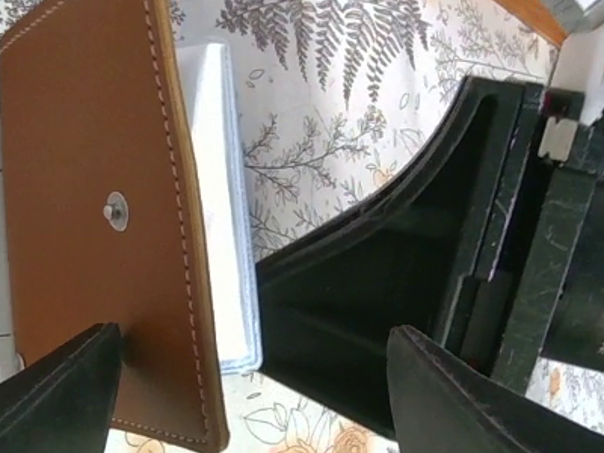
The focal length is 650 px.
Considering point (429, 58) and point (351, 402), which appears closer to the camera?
point (351, 402)

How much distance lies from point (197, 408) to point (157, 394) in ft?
0.044

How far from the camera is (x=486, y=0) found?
430mm

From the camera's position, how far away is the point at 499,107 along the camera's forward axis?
16.0cm

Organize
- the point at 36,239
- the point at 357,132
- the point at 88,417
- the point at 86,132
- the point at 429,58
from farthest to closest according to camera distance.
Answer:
the point at 429,58 > the point at 357,132 > the point at 36,239 > the point at 86,132 > the point at 88,417

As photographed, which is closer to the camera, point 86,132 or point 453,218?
point 86,132

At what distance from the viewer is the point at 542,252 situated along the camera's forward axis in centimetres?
16.4

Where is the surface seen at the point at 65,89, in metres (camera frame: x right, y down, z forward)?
(-0.055, -0.032, 0.150)

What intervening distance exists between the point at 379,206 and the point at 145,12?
86 millimetres

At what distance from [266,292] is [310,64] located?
13.3 cm

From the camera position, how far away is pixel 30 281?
0.564 feet

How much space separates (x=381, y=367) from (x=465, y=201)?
0.056 metres

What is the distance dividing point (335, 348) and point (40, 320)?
0.085m

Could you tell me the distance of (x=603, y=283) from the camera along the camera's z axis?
6.74 inches

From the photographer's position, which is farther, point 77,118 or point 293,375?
point 293,375

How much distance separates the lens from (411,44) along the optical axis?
358 mm

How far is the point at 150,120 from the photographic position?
0.430 ft

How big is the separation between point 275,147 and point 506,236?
0.128 metres

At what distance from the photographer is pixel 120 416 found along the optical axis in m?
0.154

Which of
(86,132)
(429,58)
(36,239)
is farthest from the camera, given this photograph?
(429,58)

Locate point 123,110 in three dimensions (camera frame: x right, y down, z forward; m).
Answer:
(-0.038, -0.024, 0.136)

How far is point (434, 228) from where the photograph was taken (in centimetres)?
17.5

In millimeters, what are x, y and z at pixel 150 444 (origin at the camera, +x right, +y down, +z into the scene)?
(-53, 75, 218)
